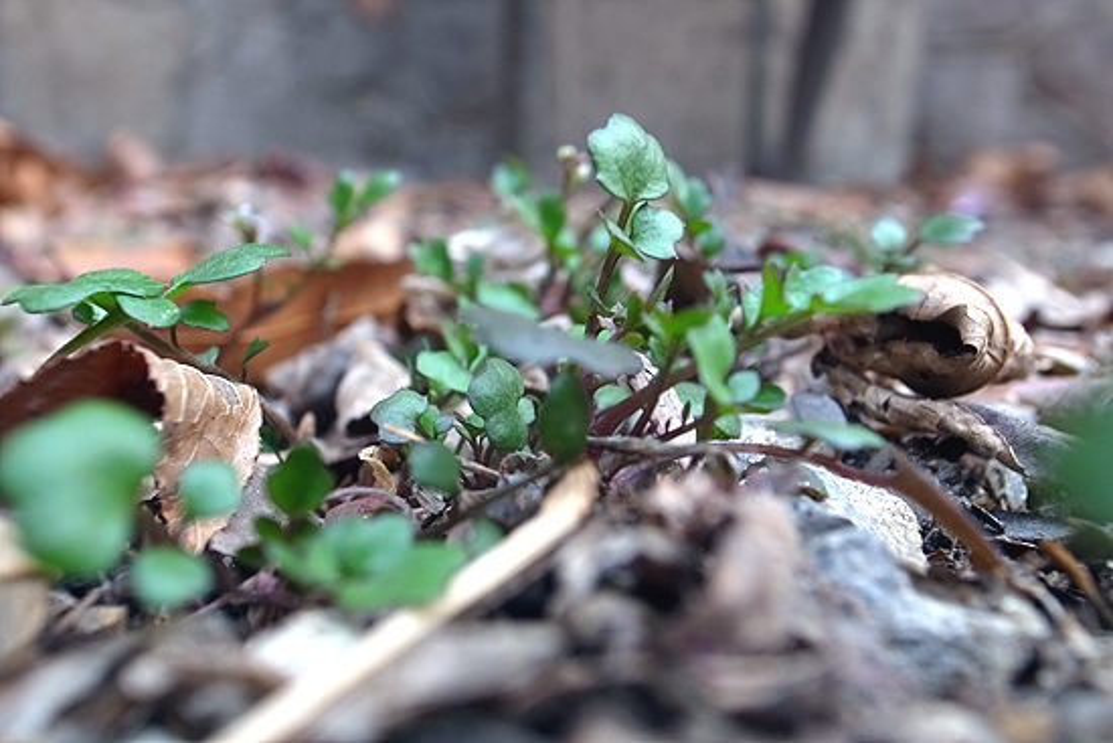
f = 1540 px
closest to lens, the small green leaf near (x=547, y=343) or the pale dried leaf fragment near (x=935, y=339) = The small green leaf
distance camera to the plant stem near (x=608, y=274) = 21.1 cm
camera depth of the rounded green leaf near (x=225, y=266) = 20.2 cm
